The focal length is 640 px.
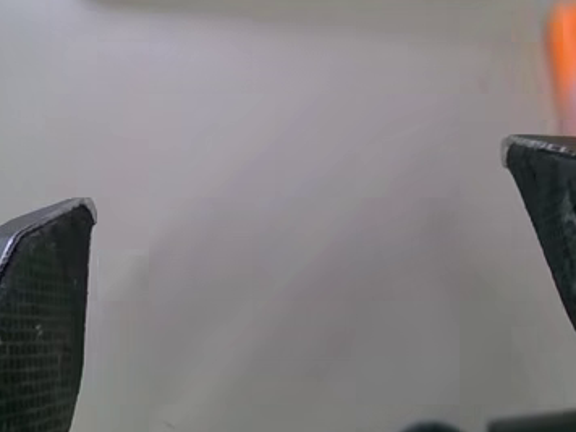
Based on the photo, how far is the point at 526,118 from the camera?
0.194m

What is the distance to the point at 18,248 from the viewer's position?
0.075 meters

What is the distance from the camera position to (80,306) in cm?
9.4

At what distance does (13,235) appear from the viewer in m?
0.076

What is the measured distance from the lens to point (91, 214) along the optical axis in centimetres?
10.3

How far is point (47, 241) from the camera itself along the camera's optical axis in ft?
0.275

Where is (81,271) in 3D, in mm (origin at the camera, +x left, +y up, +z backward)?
(32, -8, -97)

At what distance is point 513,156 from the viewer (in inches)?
4.20

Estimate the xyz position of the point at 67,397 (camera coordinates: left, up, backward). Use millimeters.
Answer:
(29, -24, -84)

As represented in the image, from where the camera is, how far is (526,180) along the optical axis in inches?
3.98

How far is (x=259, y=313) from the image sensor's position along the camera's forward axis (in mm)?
157

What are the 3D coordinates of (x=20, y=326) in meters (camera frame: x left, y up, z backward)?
(0.031, -0.013, -0.072)
